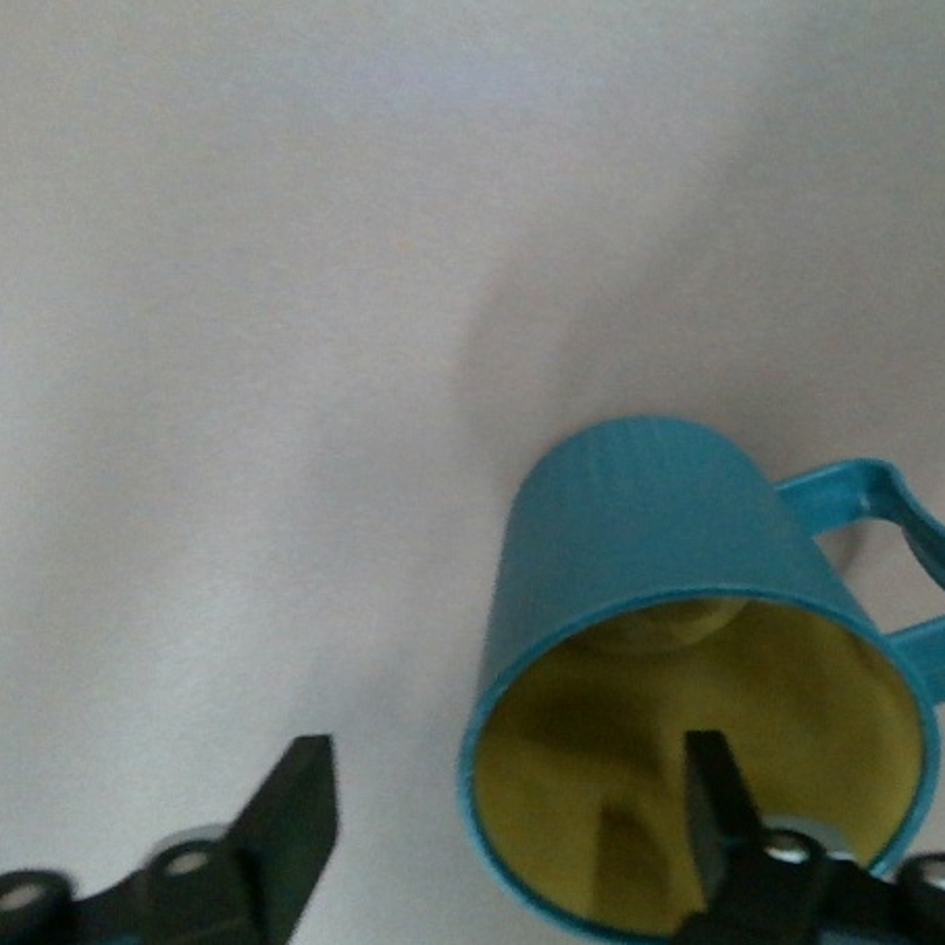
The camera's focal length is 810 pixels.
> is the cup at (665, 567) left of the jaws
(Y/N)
N
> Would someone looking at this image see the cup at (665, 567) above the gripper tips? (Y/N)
Y
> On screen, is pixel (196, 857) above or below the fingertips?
below
